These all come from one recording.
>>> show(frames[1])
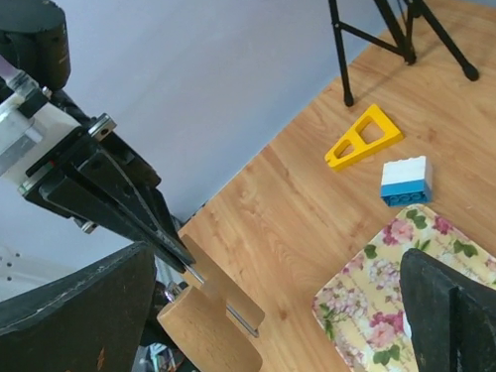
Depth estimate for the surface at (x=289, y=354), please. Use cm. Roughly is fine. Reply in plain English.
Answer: From the lens, the surface at (x=289, y=354) is about 58 centimeters away.
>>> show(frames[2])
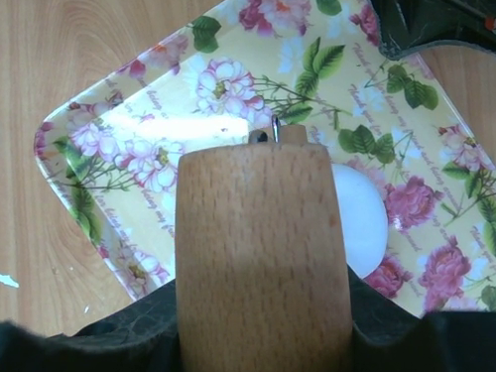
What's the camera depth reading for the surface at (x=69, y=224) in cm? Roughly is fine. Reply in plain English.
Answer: Looking through the camera, the surface at (x=69, y=224) is about 25 centimeters away.
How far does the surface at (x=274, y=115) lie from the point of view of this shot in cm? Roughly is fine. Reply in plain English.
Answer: Measured from the camera, the surface at (x=274, y=115) is 25 centimeters away.
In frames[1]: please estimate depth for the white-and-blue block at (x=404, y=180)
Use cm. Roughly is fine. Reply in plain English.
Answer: The distance from the camera to the white-and-blue block at (x=404, y=180) is 58 centimeters.
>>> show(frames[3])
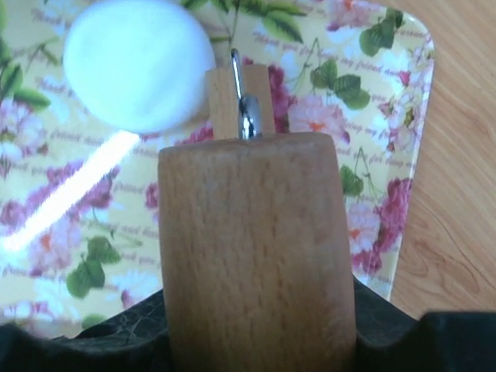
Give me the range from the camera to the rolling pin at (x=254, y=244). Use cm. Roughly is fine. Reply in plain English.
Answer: The rolling pin at (x=254, y=244) is at a depth of 7 centimeters.
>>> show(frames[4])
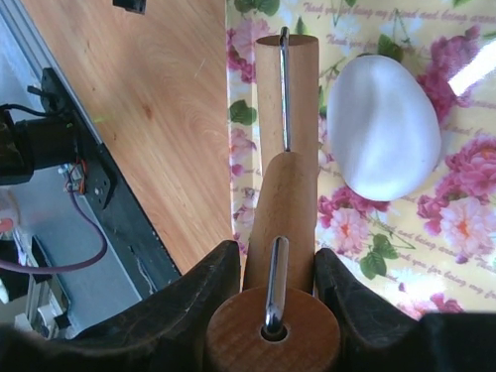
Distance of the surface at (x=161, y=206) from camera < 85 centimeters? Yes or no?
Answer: yes
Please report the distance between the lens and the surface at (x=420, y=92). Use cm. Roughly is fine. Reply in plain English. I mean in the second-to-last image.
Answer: The range from the camera to the surface at (x=420, y=92) is 23 centimeters.
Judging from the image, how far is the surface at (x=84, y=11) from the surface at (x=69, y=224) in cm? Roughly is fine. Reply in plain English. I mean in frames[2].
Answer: The real-world distance between the surface at (x=84, y=11) and the surface at (x=69, y=224) is approximately 12 centimeters.
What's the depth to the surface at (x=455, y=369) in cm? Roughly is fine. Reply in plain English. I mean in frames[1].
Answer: The surface at (x=455, y=369) appears at a camera distance of 9 centimeters.
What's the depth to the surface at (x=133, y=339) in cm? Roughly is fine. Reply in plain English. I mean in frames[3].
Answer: From where the picture was taken, the surface at (x=133, y=339) is about 8 centimeters away.
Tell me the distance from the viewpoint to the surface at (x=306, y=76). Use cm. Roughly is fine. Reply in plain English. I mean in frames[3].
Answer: The surface at (x=306, y=76) appears at a camera distance of 24 centimeters.
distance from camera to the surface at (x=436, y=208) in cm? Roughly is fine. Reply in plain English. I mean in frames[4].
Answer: The z-distance from the camera to the surface at (x=436, y=208) is 22 centimeters.
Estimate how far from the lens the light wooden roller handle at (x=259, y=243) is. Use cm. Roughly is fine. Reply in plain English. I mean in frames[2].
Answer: Seen from the camera, the light wooden roller handle at (x=259, y=243) lies at a depth of 8 centimeters.
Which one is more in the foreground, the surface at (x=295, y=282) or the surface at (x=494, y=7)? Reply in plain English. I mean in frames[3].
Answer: In the comparison between the surface at (x=295, y=282) and the surface at (x=494, y=7), the closer to the camera is the surface at (x=295, y=282).
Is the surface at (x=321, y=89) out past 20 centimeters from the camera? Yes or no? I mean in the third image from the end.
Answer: yes
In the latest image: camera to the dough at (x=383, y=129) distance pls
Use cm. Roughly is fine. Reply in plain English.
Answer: The range from the camera to the dough at (x=383, y=129) is 22 centimeters.
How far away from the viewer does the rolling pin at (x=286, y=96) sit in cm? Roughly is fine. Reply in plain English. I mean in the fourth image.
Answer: As far as I can tell, the rolling pin at (x=286, y=96) is 19 centimeters from the camera.
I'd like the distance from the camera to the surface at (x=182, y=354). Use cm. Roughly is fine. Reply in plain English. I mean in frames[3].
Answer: The distance between the lens and the surface at (x=182, y=354) is 8 centimeters.
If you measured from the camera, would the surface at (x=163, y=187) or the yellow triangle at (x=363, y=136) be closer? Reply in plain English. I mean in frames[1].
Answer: Of the surface at (x=163, y=187) and the yellow triangle at (x=363, y=136), the camera is closer to the yellow triangle at (x=363, y=136).
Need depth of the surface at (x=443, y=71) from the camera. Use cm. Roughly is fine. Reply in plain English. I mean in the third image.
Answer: The camera is separated from the surface at (x=443, y=71) by 25 centimeters.
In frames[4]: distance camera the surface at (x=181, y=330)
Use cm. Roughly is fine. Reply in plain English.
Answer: Relative to the camera, the surface at (x=181, y=330) sits at a depth of 8 centimeters.
